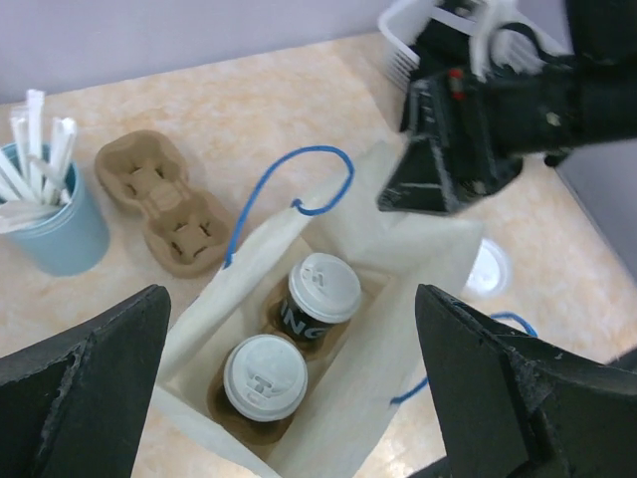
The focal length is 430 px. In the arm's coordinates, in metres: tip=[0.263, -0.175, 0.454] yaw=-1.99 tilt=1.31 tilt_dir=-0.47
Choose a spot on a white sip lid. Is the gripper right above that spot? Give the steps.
White sip lid: at (264, 378)
Where the gripper would land: (237, 388)
Offset right in the image ≈ 0.028 m
Offset up in the image ≈ 0.011 m
Image right, in the arm's axes = (cos(yaw), sin(yaw)) = (cos(-1.99), sin(-1.99)) = (-0.407, -0.913)
Image up, in the arm's axes = (-sin(yaw), cos(yaw)) = (0.913, -0.407)
Move = offset right * image right + offset up * image up = 0.028 * (-0.407, -0.913) + 0.011 * (0.913, -0.407) = (-0.001, -0.030) m
Goal = tip + move = (0.263, -0.175) + (-0.001, -0.030) = (0.262, -0.205) m
Length of the move = sqrt((-0.001)^2 + (-0.030)^2) = 0.030 m
Lined up (within 0.02 m)? 0.030 >= 0.02, so no
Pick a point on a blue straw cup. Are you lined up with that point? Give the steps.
Blue straw cup: at (65, 243)
Where the gripper would land: (237, 388)
Offset right in the image ≈ -0.202 m
Offset up in the image ≈ 0.154 m
Image right, in the arm's axes = (cos(yaw), sin(yaw)) = (cos(-1.99), sin(-1.99)) = (-0.407, -0.913)
Image up, in the arm's axes = (-sin(yaw), cos(yaw)) = (0.913, -0.407)
Move = offset right * image right + offset up * image up = -0.202 * (-0.407, -0.913) + 0.154 * (0.913, -0.407) = (0.223, 0.122) m
Goal = tip + move = (0.263, -0.175) + (0.223, 0.122) = (0.486, -0.053) m
Length of the move = sqrt(0.223^2 + 0.122^2) = 0.254 m
Lined up (within 0.02 m)? 0.254 >= 0.02, so no
